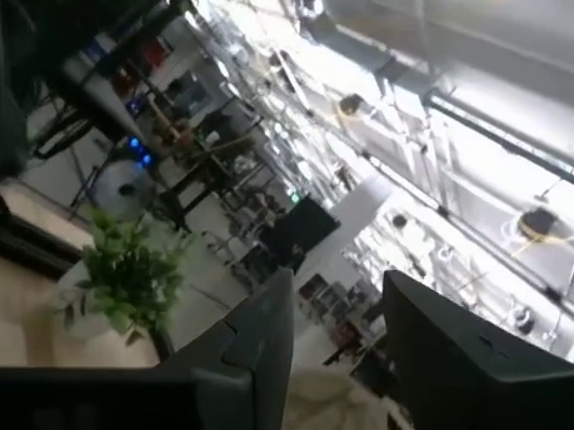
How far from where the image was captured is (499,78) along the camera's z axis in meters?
3.016

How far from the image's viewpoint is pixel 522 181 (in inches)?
131.01

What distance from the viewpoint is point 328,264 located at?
4826mm

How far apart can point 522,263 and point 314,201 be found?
94.29 inches

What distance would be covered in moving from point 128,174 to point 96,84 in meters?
2.286

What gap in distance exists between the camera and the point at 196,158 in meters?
4.855

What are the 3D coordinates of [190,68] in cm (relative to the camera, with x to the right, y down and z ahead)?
(-114.5, -175.5, 487.0)

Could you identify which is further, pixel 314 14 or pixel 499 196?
pixel 314 14

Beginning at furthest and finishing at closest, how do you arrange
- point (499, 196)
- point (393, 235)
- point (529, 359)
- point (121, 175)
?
point (393, 235), point (499, 196), point (121, 175), point (529, 359)

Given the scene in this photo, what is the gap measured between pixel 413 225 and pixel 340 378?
14.512 feet

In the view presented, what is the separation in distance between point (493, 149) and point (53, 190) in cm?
345.1

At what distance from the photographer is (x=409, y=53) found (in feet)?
12.101

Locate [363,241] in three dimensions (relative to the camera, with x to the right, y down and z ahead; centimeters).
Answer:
(90.8, 31.8, 479.2)

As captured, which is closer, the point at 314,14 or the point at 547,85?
the point at 547,85

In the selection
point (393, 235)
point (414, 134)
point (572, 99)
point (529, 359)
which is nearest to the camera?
point (529, 359)

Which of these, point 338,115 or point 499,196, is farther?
point 338,115

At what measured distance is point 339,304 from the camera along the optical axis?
476.2cm

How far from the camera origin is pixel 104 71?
131.2 centimetres

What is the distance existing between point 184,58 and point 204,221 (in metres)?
1.979

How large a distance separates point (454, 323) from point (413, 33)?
155.51 inches

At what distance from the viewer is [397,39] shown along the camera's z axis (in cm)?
371.9

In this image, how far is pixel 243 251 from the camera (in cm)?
516.3

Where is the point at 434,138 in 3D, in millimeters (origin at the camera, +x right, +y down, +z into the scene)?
(1446, -752, 3918)
